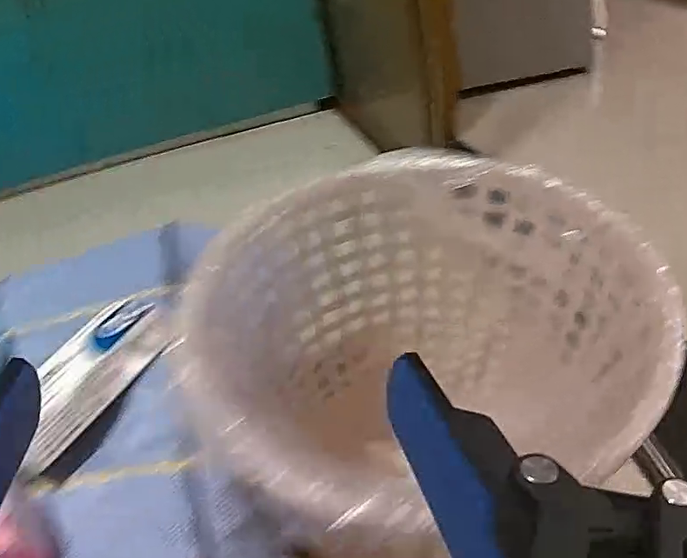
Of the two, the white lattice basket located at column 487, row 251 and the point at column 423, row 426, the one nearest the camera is the point at column 423, row 426.
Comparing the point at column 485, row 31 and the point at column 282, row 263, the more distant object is the point at column 485, row 31.
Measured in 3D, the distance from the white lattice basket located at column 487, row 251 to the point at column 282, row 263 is 15.6 centimetres.
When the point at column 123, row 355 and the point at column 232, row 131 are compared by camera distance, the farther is the point at column 232, row 131.
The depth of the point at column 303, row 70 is 164.7 centimetres.
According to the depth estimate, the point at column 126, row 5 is 133.6 centimetres from the camera.
